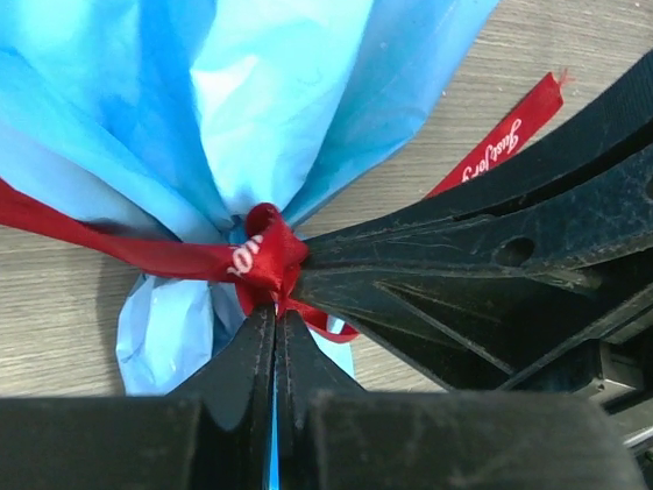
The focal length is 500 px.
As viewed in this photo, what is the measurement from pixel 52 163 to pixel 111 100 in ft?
0.097

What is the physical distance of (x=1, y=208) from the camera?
6.71 inches

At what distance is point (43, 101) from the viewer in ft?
0.459

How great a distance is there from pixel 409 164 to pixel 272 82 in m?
0.149

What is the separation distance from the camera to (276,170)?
0.485ft

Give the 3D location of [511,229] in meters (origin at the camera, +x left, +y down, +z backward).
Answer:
(-0.046, -0.004, -0.129)

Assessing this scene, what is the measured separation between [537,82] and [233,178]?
247 millimetres

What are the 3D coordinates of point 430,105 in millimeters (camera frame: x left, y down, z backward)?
(-35, -48, -177)

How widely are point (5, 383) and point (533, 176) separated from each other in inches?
7.86

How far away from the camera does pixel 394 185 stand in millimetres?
273

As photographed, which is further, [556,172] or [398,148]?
[398,148]

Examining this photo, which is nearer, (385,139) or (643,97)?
(643,97)

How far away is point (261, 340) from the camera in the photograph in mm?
111

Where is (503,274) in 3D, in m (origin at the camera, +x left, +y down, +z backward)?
(-0.042, 0.007, -0.126)

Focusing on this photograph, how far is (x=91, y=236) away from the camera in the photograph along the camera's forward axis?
0.585ft

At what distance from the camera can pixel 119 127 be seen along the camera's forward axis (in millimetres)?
164

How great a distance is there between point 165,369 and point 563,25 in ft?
0.993

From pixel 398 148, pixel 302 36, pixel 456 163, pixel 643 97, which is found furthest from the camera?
pixel 456 163

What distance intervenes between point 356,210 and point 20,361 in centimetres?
16.8

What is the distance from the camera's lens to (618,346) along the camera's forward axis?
129 mm

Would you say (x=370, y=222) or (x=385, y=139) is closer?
(x=370, y=222)

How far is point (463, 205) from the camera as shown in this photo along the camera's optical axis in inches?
5.68

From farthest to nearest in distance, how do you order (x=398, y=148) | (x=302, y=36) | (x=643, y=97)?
(x=398, y=148) → (x=302, y=36) → (x=643, y=97)
